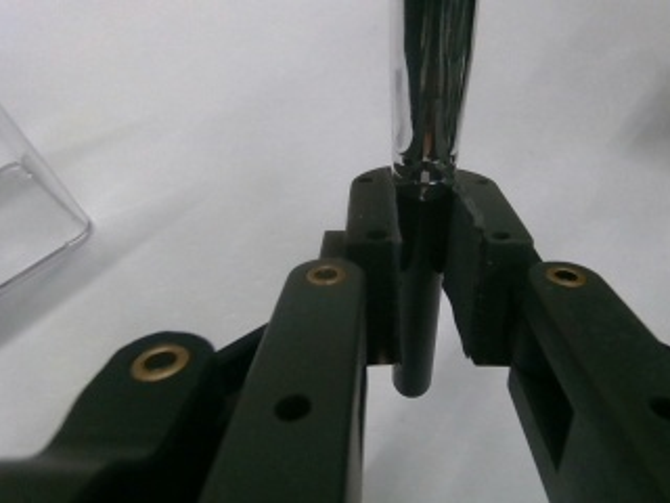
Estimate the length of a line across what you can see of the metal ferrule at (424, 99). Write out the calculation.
True size: about 1.4 cm
Endpoints: (394, 99), (463, 99)
Size in pixels = 463 - 394 = 69 px
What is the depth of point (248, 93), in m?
0.249
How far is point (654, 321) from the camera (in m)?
0.201
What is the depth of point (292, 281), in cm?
7.4
